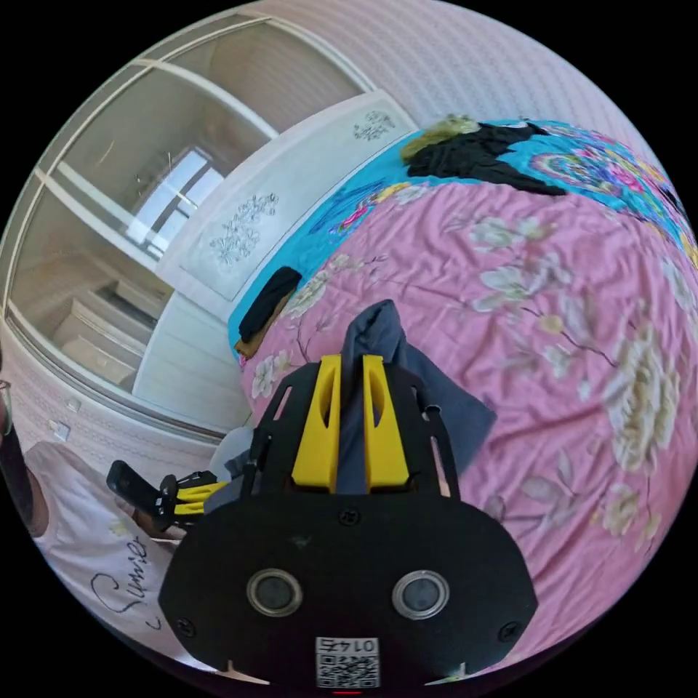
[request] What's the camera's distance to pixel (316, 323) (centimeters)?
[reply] Somewhere near 47.0 centimeters.
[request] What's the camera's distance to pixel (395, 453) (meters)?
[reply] I'd say 0.066 meters.
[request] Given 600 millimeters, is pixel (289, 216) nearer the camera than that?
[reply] No
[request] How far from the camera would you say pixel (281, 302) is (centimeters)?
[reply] About 64.6 centimeters.
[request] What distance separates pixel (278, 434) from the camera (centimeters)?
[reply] Estimated at 7.2 centimeters.
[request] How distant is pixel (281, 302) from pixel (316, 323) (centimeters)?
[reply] Around 25.5 centimeters, point to point.
